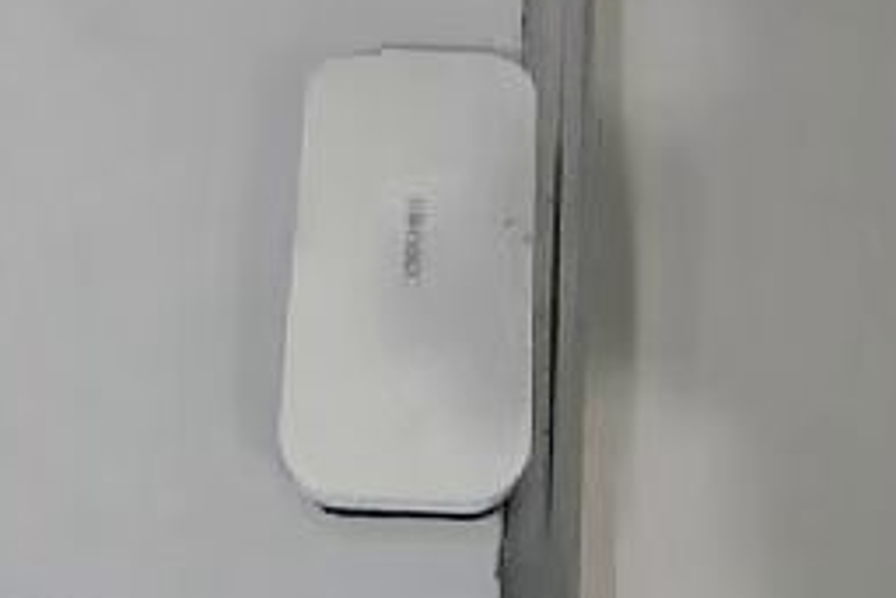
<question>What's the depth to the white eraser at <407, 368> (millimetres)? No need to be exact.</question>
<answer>About 419 millimeters</answer>
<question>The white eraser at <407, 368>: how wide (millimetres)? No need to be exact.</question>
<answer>About 60 millimeters</answer>
